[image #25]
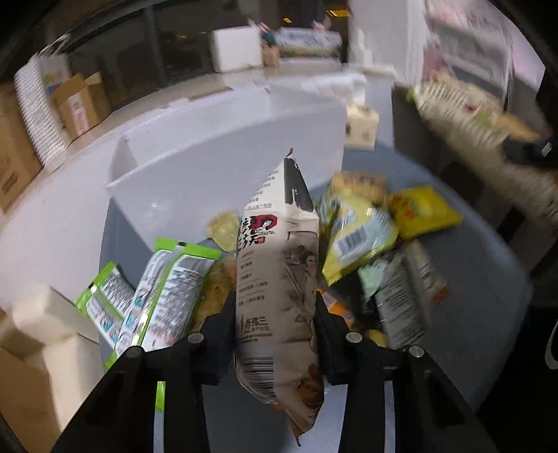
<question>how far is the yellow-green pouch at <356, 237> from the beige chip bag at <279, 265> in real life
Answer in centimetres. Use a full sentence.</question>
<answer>A straight line from the beige chip bag at <279, 265> to the yellow-green pouch at <356, 237> would be 8.6 centimetres long.</answer>
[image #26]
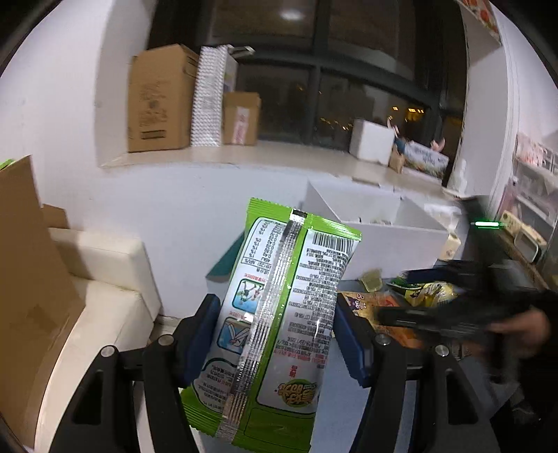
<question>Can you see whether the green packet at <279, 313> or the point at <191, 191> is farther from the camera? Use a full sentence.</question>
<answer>As for the green packet at <279, 313> and the point at <191, 191>, the farther away is the point at <191, 191>.</answer>
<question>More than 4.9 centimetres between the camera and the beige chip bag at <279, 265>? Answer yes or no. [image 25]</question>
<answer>yes</answer>
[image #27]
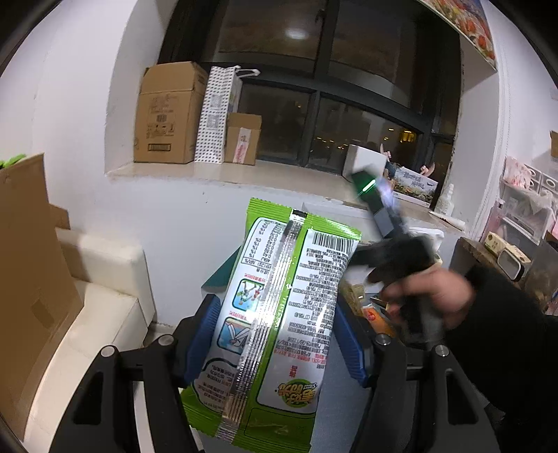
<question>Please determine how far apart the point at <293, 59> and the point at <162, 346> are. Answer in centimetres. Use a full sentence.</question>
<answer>A straight line from the point at <293, 59> to the point at <162, 346> would be 124.8 centimetres long.</answer>
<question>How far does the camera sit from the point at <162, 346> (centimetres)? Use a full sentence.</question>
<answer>The image puts the point at <162, 346> at a depth of 6.6 centimetres.</answer>
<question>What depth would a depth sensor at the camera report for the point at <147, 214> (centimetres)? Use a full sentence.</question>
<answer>Measured from the camera, the point at <147, 214> is 59.3 centimetres away.</answer>
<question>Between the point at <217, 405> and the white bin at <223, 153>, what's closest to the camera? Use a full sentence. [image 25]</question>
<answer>From the camera's viewpoint, the closer of the point at <217, 405> and the white bin at <223, 153> is the point at <217, 405>.</answer>
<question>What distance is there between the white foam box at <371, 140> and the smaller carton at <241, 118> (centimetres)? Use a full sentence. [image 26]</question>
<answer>distance from the white foam box at <371, 140> to the smaller carton at <241, 118> is roughly 56.5 centimetres</answer>
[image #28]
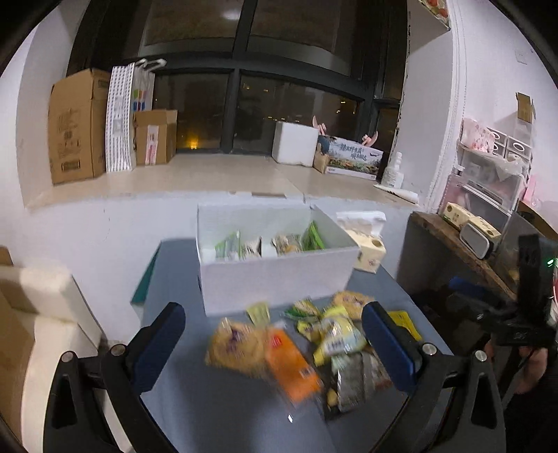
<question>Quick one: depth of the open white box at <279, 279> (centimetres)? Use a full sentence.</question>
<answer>The depth of the open white box at <279, 279> is 34.6 centimetres.</answer>
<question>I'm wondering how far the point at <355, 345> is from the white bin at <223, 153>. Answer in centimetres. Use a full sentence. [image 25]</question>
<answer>The straight-line distance between the white bin at <223, 153> and the point at <355, 345> is 18.8 centimetres.</answer>
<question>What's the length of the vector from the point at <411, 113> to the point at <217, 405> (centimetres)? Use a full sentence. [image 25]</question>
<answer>The direct distance between the point at <411, 113> and the point at <217, 405> works out to 97.0 centimetres.</answer>
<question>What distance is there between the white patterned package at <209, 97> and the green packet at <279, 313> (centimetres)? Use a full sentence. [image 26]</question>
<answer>Measured point to point, the white patterned package at <209, 97> and the green packet at <279, 313> are 78.5 centimetres apart.</answer>
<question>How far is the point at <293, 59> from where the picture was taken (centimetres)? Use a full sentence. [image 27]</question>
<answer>Looking through the camera, the point at <293, 59> is about 81.6 centimetres away.</answer>
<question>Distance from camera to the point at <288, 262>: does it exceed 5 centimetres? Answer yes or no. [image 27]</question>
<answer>yes</answer>
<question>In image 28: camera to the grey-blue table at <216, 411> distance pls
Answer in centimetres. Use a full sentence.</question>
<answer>In camera coordinates, the grey-blue table at <216, 411> has a depth of 20.7 centimetres.</answer>
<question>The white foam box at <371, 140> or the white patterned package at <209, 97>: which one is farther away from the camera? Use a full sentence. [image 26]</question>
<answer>Of the two, the white foam box at <371, 140> and the white patterned package at <209, 97>, the farther is the white foam box.</answer>
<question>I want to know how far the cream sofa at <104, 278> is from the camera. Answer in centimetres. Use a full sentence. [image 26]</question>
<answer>Judging by eye, the cream sofa at <104, 278> is 58.1 centimetres from the camera.</answer>
